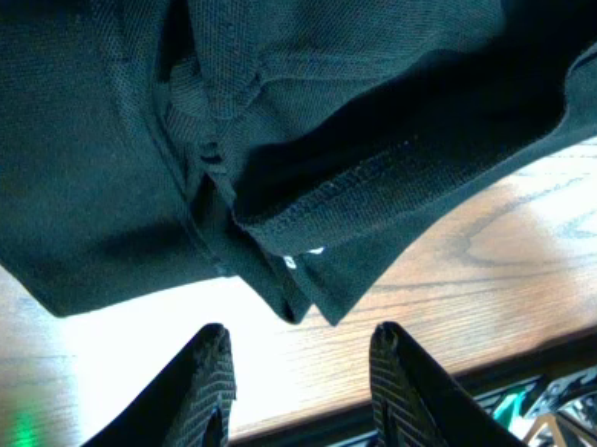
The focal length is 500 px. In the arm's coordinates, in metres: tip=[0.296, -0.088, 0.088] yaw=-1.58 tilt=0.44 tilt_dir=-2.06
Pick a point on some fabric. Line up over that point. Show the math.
Fabric: at (212, 84)
Spot straight below the gripper: (203, 139)
Gap right in the picture ≈ 0.004 m
Gap up in the picture ≈ 0.020 m
Picture right, in the arm's axes = (cos(yaw), sin(yaw)) = (cos(-1.58), sin(-1.58)) = (-0.009, -1.000)
Picture up, in the arm's axes = (-sin(yaw), cos(yaw)) = (1.000, -0.009)
Move = gap right · picture right + gap up · picture up = 0.004 · (-0.009, -1.000) + 0.020 · (1.000, -0.009) = (0.020, -0.004) m
New position = tip + move = (0.296, -0.088) + (0.020, -0.004) = (0.316, -0.092) m
Distance to move = √(0.020² + (-0.004)²) = 0.02040 m
Lined up before the move (within 0.02 m)? 0.02040 ≥ 0.02, so no
